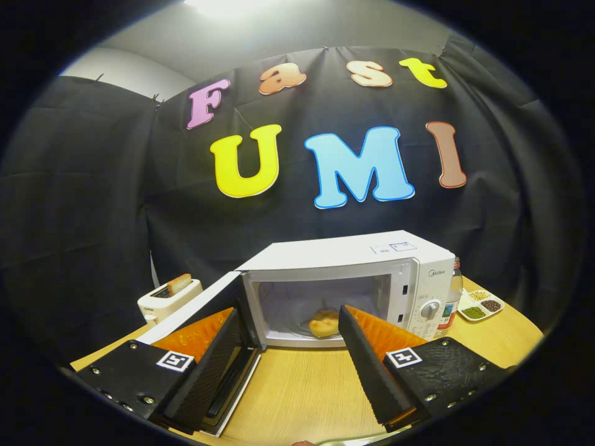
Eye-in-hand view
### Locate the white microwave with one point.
(357, 260)

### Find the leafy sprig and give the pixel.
Not in this picture

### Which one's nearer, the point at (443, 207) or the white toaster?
The white toaster

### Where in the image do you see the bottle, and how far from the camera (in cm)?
(452, 296), 28 cm

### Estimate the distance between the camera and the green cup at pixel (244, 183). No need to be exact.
Not in view

